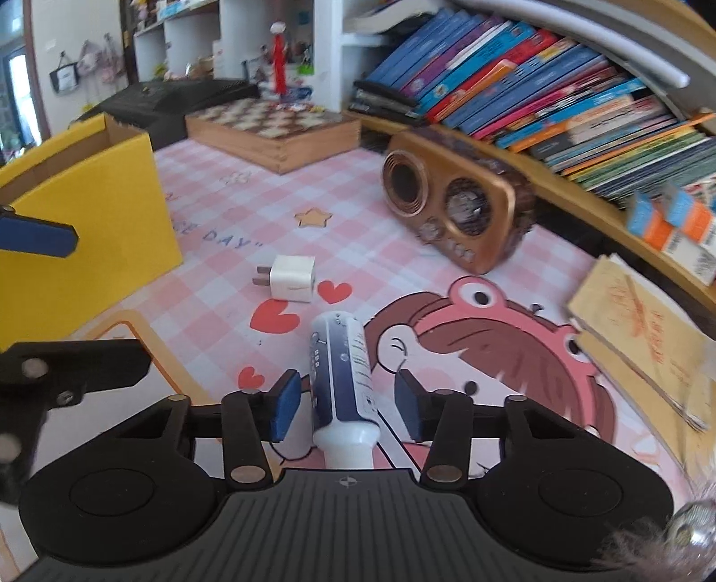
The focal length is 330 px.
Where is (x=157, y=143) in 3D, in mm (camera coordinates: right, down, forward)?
(-329, -272, 476)

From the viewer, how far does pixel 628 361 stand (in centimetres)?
18.9

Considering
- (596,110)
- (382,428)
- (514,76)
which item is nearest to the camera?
(382,428)

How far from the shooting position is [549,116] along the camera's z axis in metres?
0.319

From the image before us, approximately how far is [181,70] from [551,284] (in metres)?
1.208

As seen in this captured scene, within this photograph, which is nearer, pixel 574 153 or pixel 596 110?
pixel 596 110

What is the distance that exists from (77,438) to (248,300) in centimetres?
15.9

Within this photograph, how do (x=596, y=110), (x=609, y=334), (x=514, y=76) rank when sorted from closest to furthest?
1. (x=609, y=334)
2. (x=596, y=110)
3. (x=514, y=76)

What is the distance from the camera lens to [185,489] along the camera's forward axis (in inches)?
1.90

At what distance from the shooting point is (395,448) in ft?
0.537

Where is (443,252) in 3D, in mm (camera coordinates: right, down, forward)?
(83, -38, 271)

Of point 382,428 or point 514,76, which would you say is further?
point 514,76

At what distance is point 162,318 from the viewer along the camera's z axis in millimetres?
220

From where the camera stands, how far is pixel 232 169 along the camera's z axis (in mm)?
394

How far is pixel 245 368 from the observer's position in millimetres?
195

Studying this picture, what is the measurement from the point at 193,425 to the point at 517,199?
0.748 feet

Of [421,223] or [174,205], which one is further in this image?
[174,205]

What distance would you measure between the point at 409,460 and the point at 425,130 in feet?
0.852

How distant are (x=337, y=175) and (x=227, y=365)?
0.270m

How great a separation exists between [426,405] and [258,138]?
1.249ft

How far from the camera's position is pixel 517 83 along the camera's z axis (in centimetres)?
32.2

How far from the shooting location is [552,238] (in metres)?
0.310

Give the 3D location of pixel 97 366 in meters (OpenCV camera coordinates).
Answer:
(-0.076, 0.021, 0.081)
